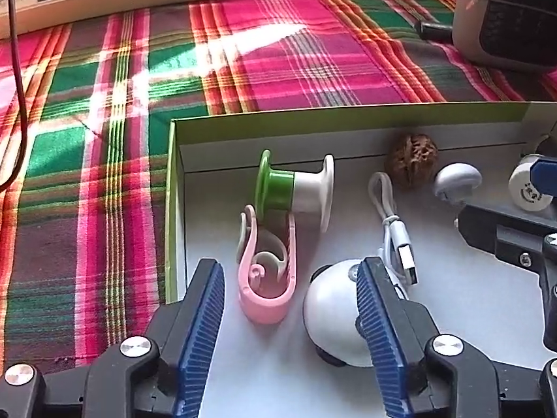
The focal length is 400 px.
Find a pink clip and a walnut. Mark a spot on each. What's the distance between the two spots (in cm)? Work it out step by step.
Pink clip: pixel (266, 272), depth ≈ 15.1 cm
Walnut: pixel (411, 159), depth ≈ 18.6 cm
Difference across the image ≈ 8.0 cm
Depth difference = 18.6 − 15.1 = 3.5 cm
Distance = √(difference across the image² + depth difference²) = √(8.0² + 3.5²) = 8.7 cm
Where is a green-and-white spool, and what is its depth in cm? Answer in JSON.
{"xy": [296, 187], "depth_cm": 16.6}
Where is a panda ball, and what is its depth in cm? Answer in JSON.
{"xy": [332, 318], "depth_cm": 13.3}
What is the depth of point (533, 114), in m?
0.216
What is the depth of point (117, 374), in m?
0.068
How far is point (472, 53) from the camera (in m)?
0.289
